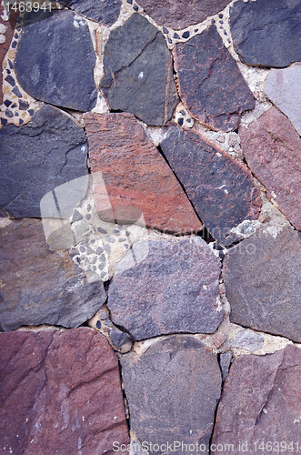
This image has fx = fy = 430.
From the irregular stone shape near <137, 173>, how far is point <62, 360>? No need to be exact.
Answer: 43 cm
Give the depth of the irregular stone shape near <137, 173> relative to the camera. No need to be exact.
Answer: 94 cm
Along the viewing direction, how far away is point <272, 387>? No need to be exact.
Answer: 96 cm
